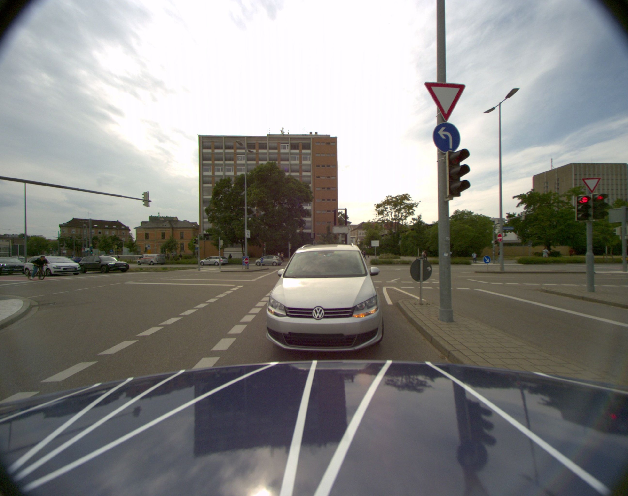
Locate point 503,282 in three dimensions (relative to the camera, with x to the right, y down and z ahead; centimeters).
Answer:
(957, 162, 1121)

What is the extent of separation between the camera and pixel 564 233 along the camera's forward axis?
33050mm

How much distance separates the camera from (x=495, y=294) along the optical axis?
26.4 feet

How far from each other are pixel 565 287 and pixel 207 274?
70.6ft

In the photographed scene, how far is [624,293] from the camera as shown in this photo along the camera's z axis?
796 centimetres

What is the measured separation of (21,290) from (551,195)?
6393cm

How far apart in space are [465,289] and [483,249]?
156 feet

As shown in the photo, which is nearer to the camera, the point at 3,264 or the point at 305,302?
the point at 305,302

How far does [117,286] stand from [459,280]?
1840 centimetres

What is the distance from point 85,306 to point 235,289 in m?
4.89

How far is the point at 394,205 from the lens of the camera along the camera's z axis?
56.8 meters

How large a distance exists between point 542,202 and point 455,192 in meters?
49.7

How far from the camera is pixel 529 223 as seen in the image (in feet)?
124

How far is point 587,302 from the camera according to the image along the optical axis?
21.2 feet

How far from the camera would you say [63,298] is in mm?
9023

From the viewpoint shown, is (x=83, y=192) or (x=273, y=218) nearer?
(x=83, y=192)

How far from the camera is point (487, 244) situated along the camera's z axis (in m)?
37.5

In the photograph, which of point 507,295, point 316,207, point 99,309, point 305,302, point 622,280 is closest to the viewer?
point 305,302

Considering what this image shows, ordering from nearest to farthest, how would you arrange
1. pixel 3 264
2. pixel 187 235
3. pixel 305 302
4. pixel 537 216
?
pixel 305 302 < pixel 3 264 < pixel 537 216 < pixel 187 235

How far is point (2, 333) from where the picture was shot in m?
5.07

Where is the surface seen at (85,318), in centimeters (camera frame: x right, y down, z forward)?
(-631, 186, 606)

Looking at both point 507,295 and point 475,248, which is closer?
point 507,295

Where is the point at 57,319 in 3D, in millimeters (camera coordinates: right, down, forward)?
(-7075, 1895, 6052)
